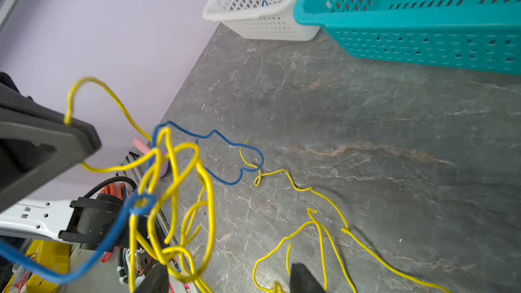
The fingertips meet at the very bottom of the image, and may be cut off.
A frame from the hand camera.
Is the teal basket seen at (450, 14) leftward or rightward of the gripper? right
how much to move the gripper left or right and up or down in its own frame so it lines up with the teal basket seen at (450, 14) right: 158 millimeters / up: 98 millimeters
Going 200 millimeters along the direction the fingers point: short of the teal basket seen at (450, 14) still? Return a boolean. false
